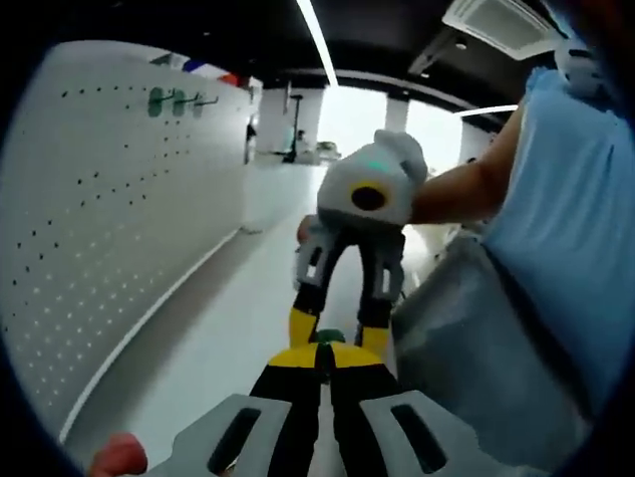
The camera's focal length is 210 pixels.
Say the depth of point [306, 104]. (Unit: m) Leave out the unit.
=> 4.60
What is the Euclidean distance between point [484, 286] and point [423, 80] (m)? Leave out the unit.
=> 5.07
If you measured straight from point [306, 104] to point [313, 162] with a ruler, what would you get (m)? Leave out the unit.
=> 2.53
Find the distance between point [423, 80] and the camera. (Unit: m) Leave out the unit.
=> 3.24
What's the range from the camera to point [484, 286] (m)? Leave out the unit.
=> 0.20
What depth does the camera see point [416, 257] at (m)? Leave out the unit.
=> 2.18
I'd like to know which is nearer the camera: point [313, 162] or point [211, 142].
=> point [211, 142]
